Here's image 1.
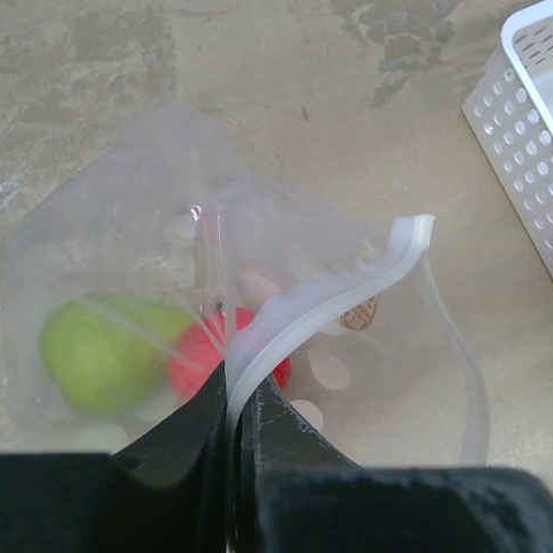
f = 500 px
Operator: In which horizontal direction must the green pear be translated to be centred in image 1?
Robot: right
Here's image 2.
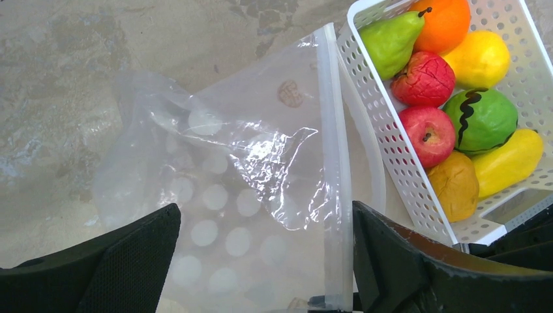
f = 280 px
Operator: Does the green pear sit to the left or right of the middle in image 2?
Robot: right
